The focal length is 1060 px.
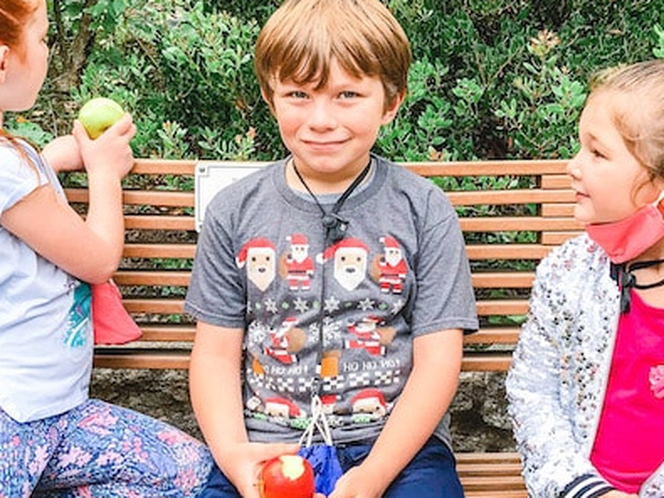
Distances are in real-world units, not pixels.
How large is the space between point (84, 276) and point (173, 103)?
1.02 metres

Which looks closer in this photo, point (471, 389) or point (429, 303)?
point (429, 303)

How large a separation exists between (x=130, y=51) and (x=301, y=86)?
1692mm

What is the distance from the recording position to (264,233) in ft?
7.22

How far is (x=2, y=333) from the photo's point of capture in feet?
7.06

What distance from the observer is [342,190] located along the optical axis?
87.3 inches

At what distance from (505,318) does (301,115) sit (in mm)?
960

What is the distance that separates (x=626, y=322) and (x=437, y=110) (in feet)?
3.52

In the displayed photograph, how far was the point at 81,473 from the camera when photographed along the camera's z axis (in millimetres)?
2209

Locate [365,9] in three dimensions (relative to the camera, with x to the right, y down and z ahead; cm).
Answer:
(7, -48, 212)

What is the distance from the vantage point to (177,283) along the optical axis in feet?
8.14

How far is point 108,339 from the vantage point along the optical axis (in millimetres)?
2366

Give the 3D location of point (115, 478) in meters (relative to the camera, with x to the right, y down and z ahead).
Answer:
(-0.45, 0.48, 2.21)

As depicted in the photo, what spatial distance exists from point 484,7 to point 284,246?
1.19m

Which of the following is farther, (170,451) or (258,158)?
(258,158)

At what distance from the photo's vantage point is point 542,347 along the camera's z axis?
213 centimetres

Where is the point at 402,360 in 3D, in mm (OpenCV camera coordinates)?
(145, 230, 2169)

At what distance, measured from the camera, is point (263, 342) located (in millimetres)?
2195

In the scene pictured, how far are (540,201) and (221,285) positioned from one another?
2.57ft

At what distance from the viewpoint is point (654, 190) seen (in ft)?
6.54
